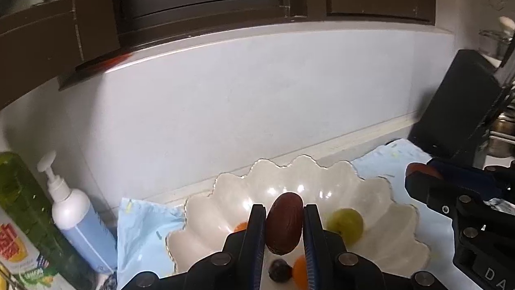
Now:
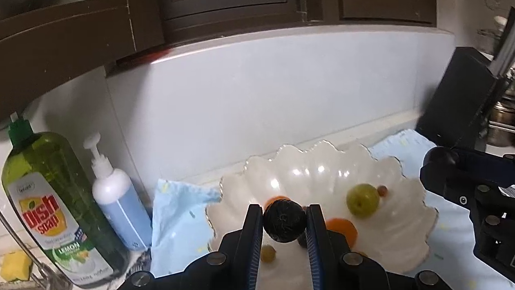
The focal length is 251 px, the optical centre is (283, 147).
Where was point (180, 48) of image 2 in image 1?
[139, 52]
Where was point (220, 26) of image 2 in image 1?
[191, 24]
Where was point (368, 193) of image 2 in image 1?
[352, 219]
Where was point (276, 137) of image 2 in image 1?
[250, 150]
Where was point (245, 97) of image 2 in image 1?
[213, 107]
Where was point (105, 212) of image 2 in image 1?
[66, 236]
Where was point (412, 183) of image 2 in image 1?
[402, 209]
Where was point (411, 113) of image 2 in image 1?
[405, 120]
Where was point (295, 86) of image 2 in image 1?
[271, 93]
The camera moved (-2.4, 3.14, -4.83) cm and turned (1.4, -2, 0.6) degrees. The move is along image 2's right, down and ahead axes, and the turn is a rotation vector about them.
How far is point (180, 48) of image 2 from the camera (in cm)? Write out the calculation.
Match in image 1: (139, 52)
Lens distortion: too large to triangulate
Depth ≈ 31.5 cm
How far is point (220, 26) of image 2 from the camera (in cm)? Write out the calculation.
Match in image 1: (191, 24)
Lens distortion: too large to triangulate
Depth ≈ 40.8 cm
